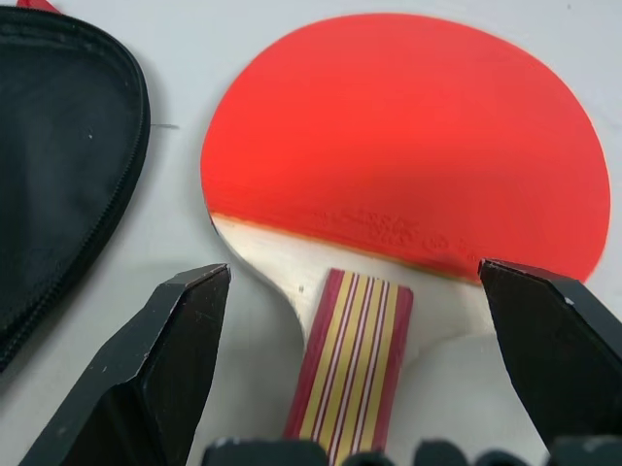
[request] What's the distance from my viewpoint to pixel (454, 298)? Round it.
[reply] 5 in from the camera.
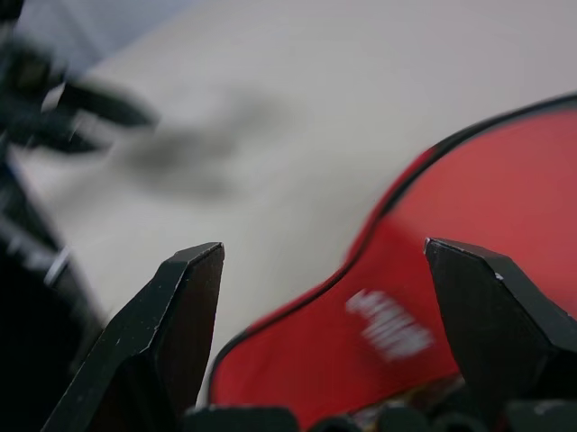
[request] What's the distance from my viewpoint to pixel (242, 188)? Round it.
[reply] 11 in from the camera.
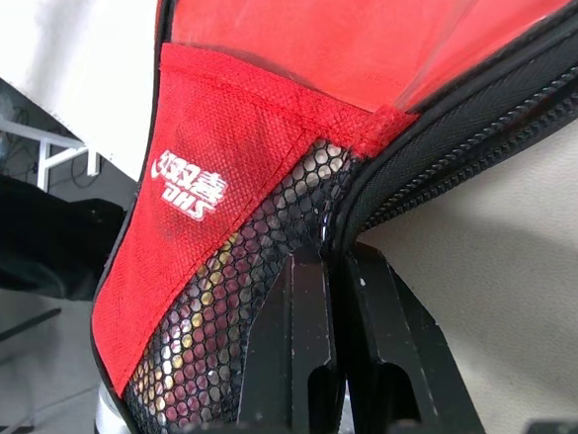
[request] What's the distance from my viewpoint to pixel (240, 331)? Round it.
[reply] 4 in from the camera.
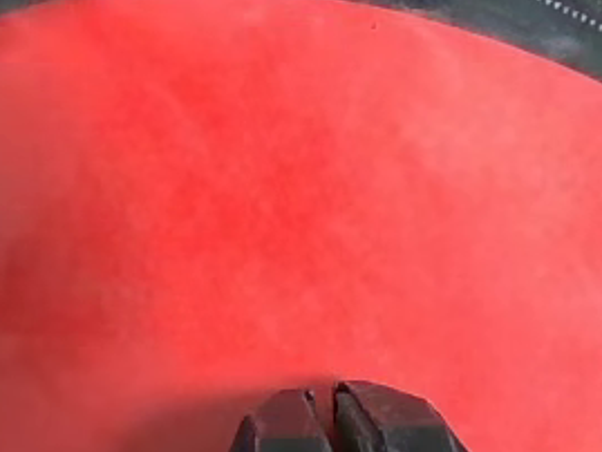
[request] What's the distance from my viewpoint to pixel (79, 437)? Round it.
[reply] 4 in from the camera.
